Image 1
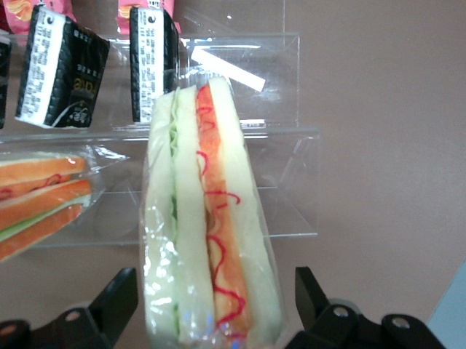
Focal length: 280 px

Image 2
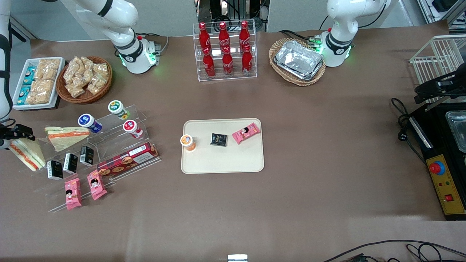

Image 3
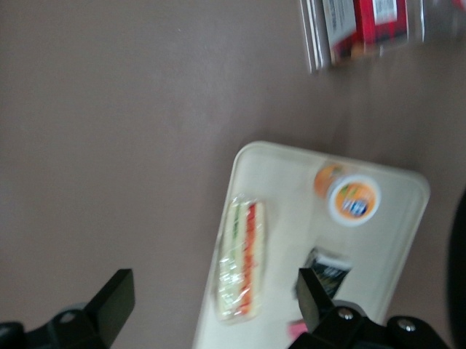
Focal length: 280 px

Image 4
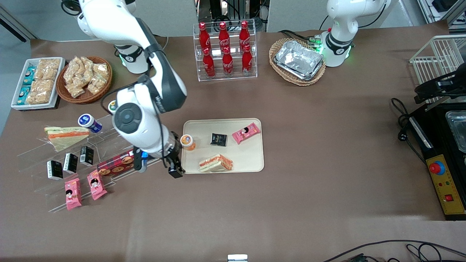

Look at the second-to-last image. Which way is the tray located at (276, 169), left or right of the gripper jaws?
right
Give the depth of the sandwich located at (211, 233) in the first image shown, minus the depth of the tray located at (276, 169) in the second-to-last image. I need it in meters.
-0.259 m
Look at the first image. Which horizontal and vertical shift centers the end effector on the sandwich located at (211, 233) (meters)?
left: 0.000 m and up: 0.034 m
